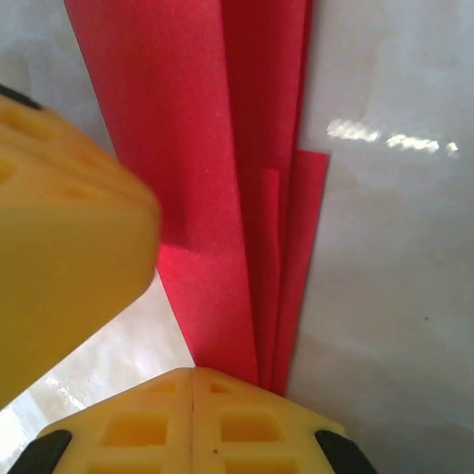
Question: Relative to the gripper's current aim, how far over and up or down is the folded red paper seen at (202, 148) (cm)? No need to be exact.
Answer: The horizontal and vertical correction to target the folded red paper seen at (202, 148) is 0 centimetres right and 6 centimetres up.

